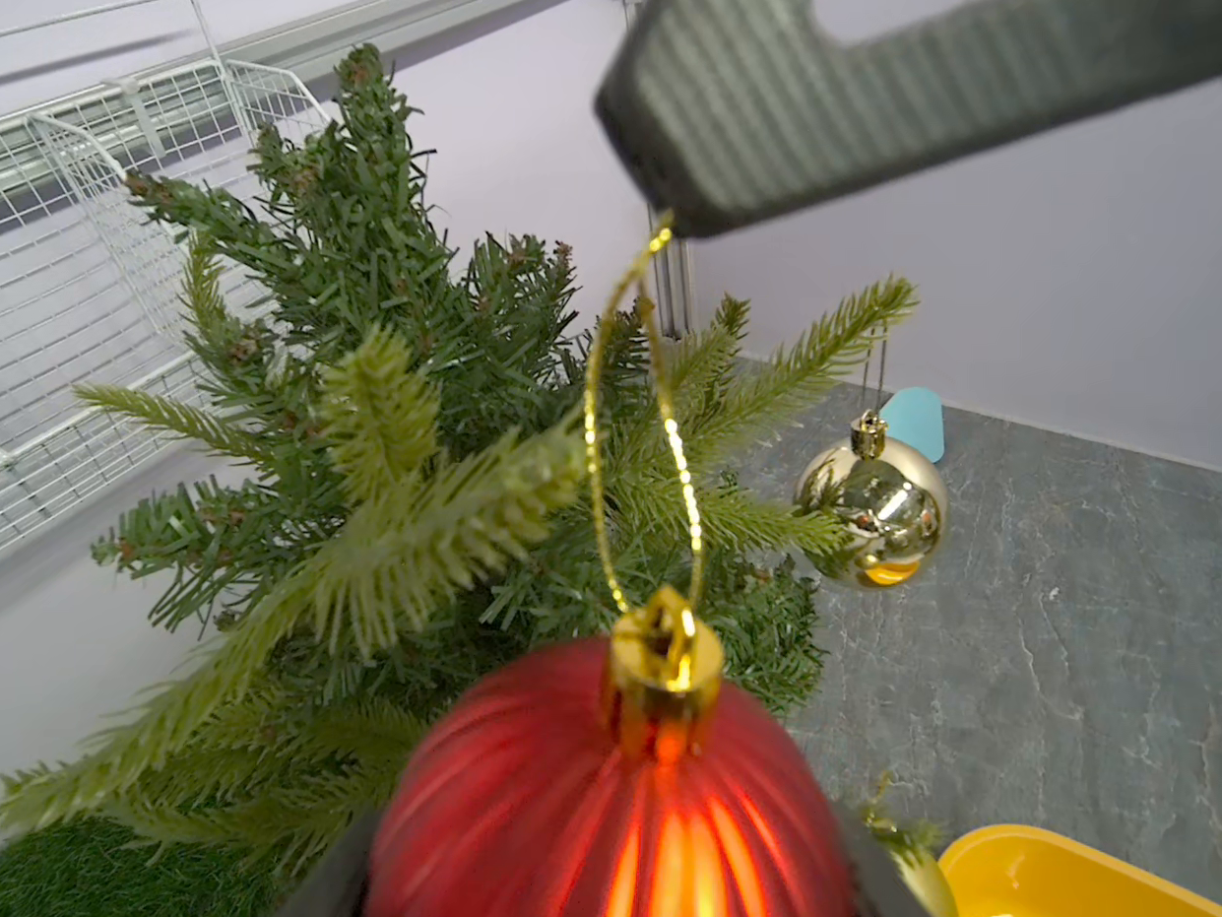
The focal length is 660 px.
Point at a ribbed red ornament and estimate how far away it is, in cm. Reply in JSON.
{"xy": [608, 911], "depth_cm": 6.0}
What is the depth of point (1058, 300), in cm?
59.0
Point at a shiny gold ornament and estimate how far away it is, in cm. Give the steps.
Location: (869, 481)
Opposite edges: (819, 569), (920, 453)
Size in pixels = sqrt((920 - 819)^2 + (569 - 453)^2) = 154 px
Real size ≈ 5.6 cm
Depth = focal length * real size / size in pixels = 660 * 5.6 / 154 = 24.0 cm
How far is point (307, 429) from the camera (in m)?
0.190
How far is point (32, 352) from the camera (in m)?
0.397
